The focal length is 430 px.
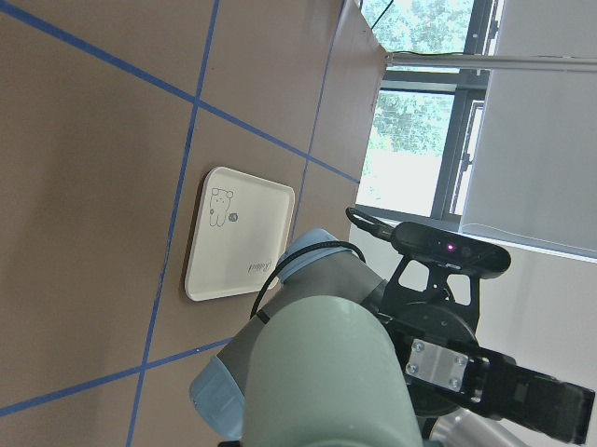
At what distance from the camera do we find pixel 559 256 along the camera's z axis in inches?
72.44

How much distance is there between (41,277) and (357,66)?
3.006 ft

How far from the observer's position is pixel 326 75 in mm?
977

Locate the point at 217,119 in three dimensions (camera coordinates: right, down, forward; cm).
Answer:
(-12.6, -16.5, 67.4)

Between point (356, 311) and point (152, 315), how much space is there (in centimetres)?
50.5

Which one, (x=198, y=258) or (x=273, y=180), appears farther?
(x=273, y=180)

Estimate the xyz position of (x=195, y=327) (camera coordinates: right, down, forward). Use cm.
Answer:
(-17.4, 17.3, 73.3)

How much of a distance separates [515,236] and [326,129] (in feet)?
4.463

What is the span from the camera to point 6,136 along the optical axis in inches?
16.03

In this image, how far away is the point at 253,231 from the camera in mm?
832

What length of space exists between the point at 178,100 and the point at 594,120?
6.304 ft

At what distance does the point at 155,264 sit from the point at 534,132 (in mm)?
1907

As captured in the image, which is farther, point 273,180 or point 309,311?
point 273,180

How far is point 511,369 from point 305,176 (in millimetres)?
780

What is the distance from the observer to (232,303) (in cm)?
82.2

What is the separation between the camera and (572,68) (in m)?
1.085

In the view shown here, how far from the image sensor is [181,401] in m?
0.740

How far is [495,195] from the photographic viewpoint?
203.7cm

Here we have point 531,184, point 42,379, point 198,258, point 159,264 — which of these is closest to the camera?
point 42,379

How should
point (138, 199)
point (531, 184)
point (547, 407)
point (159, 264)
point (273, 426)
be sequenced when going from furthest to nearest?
point (531, 184), point (159, 264), point (138, 199), point (547, 407), point (273, 426)

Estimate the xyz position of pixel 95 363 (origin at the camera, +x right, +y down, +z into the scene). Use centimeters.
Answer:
(-26.1, 17.9, 55.7)

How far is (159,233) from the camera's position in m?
0.613
